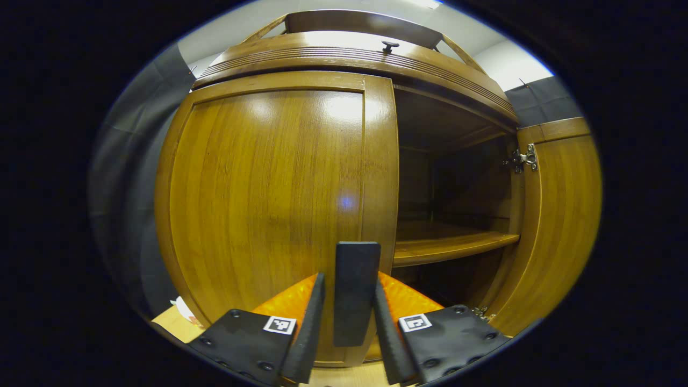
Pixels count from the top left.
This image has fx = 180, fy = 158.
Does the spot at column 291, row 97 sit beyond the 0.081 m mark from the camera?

Yes.

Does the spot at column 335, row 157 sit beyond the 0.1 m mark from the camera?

Yes.

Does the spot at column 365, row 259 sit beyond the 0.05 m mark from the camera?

Yes.

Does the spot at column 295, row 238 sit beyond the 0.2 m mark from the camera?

No.

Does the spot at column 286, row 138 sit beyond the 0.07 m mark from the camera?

Yes.

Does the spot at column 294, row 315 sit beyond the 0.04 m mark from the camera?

Yes.

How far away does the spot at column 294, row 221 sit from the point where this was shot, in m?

0.144 m.

